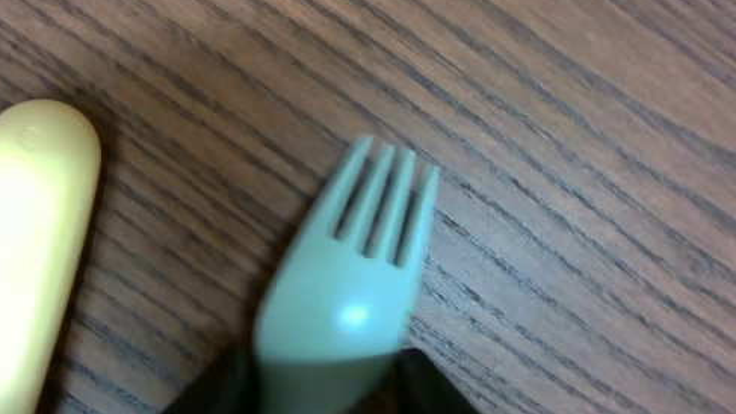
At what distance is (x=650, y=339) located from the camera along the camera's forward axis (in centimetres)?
11.2

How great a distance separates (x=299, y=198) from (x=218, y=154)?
19mm

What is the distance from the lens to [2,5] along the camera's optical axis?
3.63 inches

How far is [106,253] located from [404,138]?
0.214 ft

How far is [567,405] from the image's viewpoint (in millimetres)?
108

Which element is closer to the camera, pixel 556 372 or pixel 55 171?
pixel 55 171

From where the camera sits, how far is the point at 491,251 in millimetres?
107

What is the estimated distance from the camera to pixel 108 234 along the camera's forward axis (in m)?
0.094

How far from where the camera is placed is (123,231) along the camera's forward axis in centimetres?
9.5

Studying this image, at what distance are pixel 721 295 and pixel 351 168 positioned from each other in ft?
0.286

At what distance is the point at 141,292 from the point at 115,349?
0.48 inches

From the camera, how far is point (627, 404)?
4.36 inches

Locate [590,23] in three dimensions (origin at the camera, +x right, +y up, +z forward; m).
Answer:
(0.050, 0.041, 0.113)

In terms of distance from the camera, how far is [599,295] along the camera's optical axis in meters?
0.111

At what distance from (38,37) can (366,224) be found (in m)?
0.077

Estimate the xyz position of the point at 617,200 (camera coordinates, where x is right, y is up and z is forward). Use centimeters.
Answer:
(5.4, 0.2, 11.2)

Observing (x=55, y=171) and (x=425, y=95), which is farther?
(x=425, y=95)

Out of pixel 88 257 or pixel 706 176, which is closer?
pixel 88 257

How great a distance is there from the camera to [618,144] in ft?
0.370

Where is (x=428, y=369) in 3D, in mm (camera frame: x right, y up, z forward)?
(10, -27, 83)

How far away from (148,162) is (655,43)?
0.115 m
